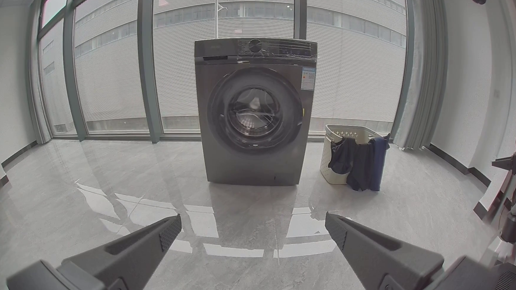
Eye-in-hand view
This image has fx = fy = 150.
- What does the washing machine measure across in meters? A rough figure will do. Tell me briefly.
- Width-wise, the washing machine comes in at 0.57m.
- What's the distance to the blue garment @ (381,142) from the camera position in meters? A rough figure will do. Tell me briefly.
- The estimated depth of the blue garment @ (381,142) from the camera is 0.76m.
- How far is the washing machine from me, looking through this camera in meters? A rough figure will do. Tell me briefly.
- The washing machine is at a depth of 0.69m.
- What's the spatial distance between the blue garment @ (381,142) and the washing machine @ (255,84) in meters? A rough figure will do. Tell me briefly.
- Measured in 3D, the distance from the blue garment @ (381,142) to the washing machine @ (255,84) is 0.83m.
